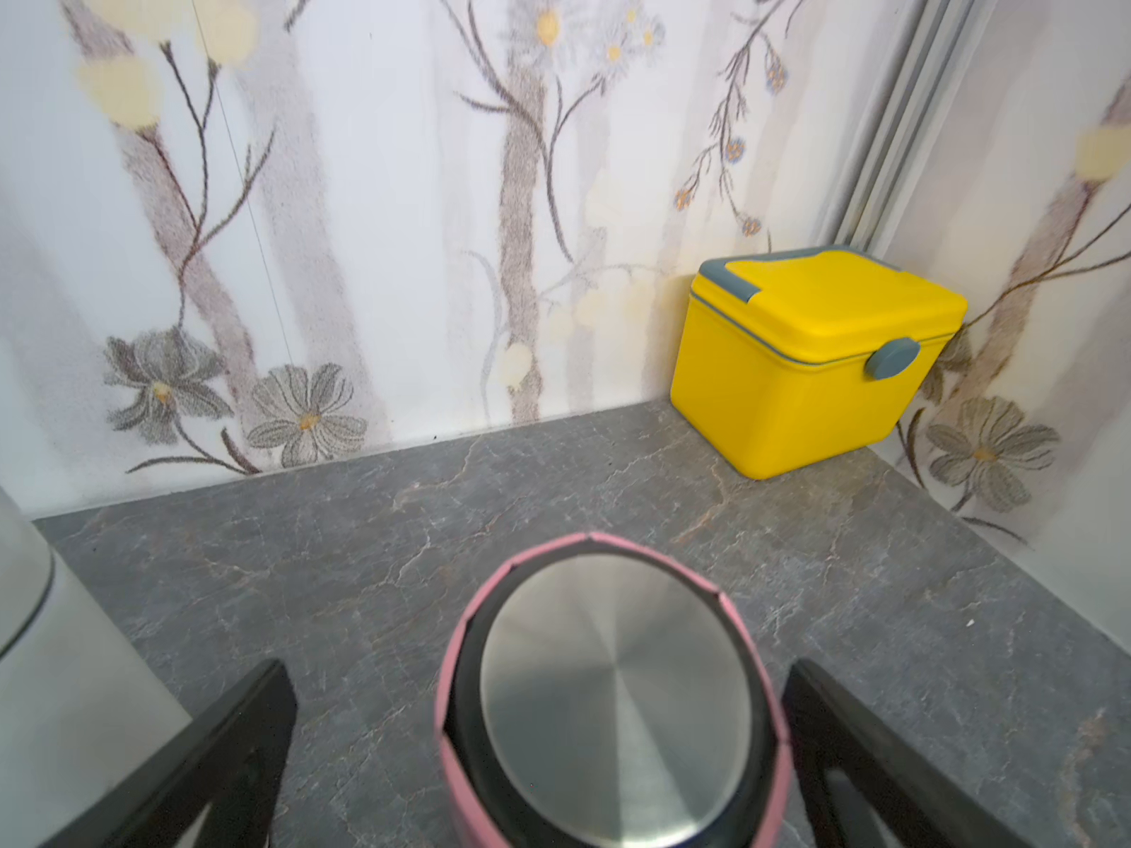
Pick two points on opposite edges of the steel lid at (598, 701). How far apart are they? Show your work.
Physical size ≈ 4.7 cm
Edge pixels: (481, 712), (751, 687)
Apparent size = sqrt((751 - 481)^2 + (712 - 687)^2) = 271 px
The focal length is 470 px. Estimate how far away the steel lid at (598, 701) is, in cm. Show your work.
Distance = focal length * physical size / apparent size = 470 * 4.7 / 271 = 8.2 cm
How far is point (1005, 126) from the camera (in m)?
0.42
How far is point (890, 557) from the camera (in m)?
0.39
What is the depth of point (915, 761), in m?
0.07
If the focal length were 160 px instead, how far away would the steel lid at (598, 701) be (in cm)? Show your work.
Distance = focal length * physical size / apparent size = 160 * 4.7 / 271 = 2.8 cm
